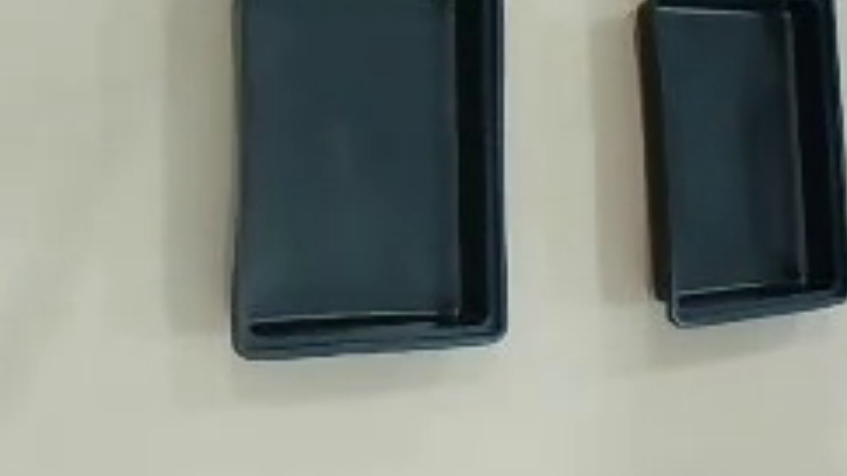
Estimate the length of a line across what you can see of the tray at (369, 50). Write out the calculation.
Real size ~ 12.7 cm
Edge pixels: (239, 148), (502, 148)
Apparent size = 502 - 239 = 263 px
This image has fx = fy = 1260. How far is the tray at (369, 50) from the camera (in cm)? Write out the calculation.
Depth = focal length * real size / apparent size = 1260 * 12.7 / 263 = 60.8 cm
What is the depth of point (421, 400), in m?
0.624
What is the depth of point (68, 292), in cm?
53.9
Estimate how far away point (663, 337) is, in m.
0.695
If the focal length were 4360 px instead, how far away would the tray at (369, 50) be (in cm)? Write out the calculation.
Depth = focal length * real size / apparent size = 4360 * 12.7 / 263 = 210.5 cm
